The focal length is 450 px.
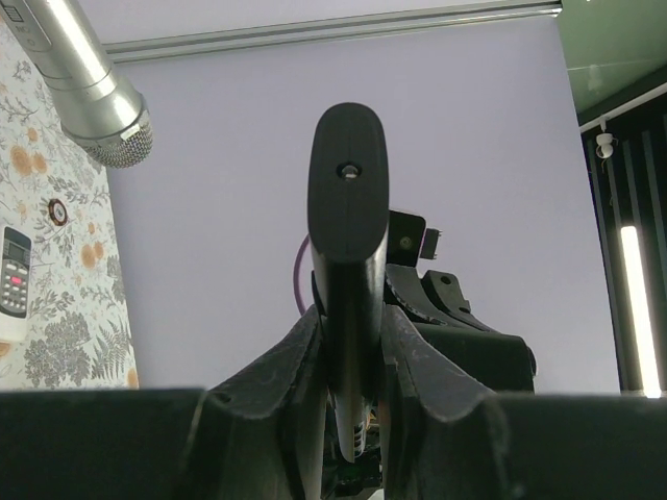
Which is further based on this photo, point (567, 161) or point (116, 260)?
point (567, 161)

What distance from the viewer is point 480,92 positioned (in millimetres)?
902

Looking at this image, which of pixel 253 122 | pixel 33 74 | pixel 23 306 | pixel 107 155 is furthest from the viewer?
pixel 253 122

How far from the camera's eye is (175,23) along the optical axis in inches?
32.72

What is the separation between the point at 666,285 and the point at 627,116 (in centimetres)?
90.1

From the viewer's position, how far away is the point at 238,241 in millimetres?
885

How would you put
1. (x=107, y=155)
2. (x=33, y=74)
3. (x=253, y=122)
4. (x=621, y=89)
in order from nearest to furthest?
(x=107, y=155)
(x=33, y=74)
(x=253, y=122)
(x=621, y=89)

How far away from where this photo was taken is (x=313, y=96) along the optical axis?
2.950ft

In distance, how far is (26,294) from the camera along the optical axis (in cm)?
54.9

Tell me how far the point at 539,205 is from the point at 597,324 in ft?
0.90

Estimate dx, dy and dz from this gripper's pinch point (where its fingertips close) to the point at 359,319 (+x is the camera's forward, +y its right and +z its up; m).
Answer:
(-0.059, -0.003, 0.006)

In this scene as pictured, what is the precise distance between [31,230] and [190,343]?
1.166 feet

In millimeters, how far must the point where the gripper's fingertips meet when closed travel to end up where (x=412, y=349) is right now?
54

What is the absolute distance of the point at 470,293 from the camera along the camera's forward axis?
0.88 m

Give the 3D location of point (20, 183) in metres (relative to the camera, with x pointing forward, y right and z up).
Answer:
(0.600, -0.401, 0.085)

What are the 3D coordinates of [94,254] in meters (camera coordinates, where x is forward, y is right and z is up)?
(0.764, -0.393, -0.008)

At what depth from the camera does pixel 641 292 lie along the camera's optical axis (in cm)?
226.2

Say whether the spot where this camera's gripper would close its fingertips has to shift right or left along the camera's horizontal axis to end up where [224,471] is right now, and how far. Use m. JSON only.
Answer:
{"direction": "left", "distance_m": 0.018}

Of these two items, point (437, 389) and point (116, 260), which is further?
point (116, 260)

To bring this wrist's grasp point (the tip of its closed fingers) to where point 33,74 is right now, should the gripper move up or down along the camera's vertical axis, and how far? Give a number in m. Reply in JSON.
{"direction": "up", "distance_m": 0.274}

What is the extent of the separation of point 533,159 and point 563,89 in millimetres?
166

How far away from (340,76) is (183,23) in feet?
0.99

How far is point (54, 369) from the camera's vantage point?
606 millimetres

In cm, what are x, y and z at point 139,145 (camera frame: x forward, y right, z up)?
(28.4, -11.9, 6.5)

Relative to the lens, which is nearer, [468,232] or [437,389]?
[437,389]

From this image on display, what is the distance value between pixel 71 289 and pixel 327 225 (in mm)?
713

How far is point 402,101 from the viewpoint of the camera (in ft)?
2.95
